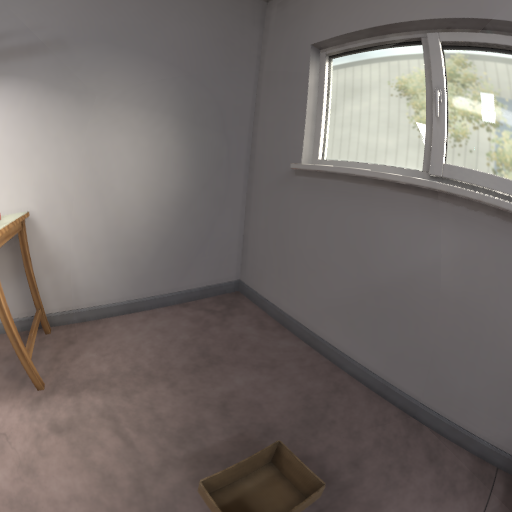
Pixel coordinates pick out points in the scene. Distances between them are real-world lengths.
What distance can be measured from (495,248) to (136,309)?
200.0 centimetres

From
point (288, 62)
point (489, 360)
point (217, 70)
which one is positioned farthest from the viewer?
point (217, 70)

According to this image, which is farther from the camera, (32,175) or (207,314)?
(207,314)

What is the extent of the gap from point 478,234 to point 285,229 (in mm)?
1078

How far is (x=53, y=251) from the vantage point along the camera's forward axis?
1.054 m

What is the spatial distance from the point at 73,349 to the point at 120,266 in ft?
2.031

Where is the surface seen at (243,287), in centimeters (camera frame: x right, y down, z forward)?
(-10.3, 25.9, 192.7)

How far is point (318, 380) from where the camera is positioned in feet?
3.610

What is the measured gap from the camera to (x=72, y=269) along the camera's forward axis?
3.806 feet

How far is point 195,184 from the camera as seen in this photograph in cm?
149.5

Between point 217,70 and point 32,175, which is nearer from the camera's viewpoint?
point 32,175

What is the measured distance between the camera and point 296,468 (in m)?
0.533

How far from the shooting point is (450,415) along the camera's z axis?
0.644 meters

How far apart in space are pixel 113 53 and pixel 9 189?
99.4 centimetres

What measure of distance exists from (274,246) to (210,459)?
1275 millimetres

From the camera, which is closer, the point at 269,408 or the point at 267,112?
the point at 269,408

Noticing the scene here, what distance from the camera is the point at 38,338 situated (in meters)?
0.988

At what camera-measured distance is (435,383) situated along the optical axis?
73.7 cm

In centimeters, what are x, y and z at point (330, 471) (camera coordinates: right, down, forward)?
(28.5, 82.5, 60.4)

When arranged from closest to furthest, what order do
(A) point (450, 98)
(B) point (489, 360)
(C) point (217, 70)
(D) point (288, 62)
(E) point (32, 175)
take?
(B) point (489, 360)
(E) point (32, 175)
(D) point (288, 62)
(C) point (217, 70)
(A) point (450, 98)

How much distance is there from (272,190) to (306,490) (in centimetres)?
158.5

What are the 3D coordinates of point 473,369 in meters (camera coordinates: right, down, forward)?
(0.895, 0.467, 0.594)

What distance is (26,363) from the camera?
2.045 ft
